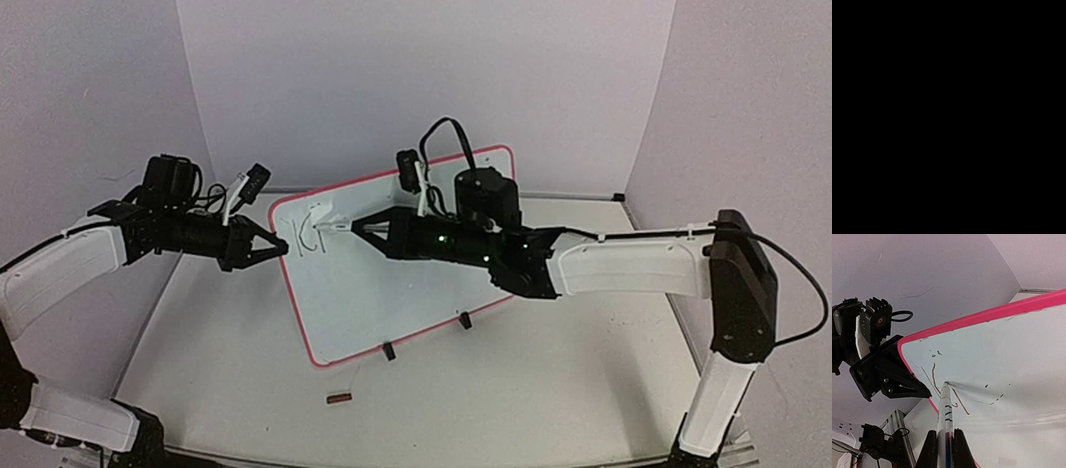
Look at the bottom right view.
Question: what is distance of the white marker seen at (946, 412) to the camera
[1] 67 mm [2] 111 mm
Answer: 2

Question: How much distance separates the camera from the spot at (1035, 263)?
[1] 870 mm [2] 525 mm [3] 1440 mm
Answer: 2

Question: what is distance of the spot at (1044, 297) to the camera
[1] 65 mm [2] 133 mm [3] 32 mm [4] 273 mm
Answer: 1

Question: how about the spot at (904, 311), is it farther than 260 mm from the camera
[1] Yes [2] No
Answer: 1

Question: In the actual world, the spot at (874, 359) is how far from the spot at (913, 308)?
[1] 186 mm [2] 379 mm
Answer: 2

Question: Please give distance of the spot at (966, 448) from the white marker seen at (946, 412).
[1] 18 mm [2] 41 mm [3] 63 mm [4] 27 mm
Answer: 2

Question: How far back from the lens is the spot at (966, 448)?
[1] 18 mm [2] 71 mm [3] 45 mm [4] 28 mm
Answer: 2

